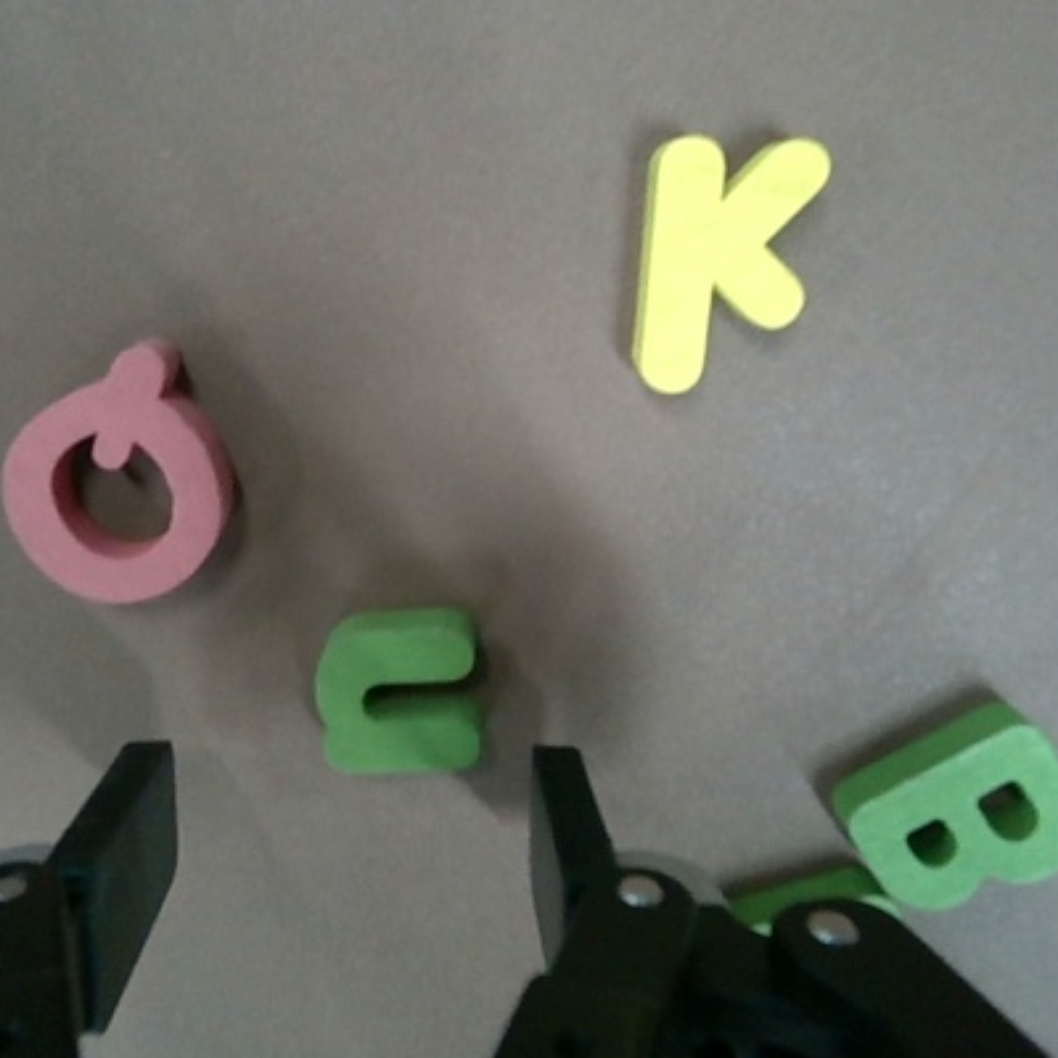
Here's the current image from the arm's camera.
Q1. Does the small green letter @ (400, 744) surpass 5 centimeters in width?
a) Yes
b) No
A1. b) No

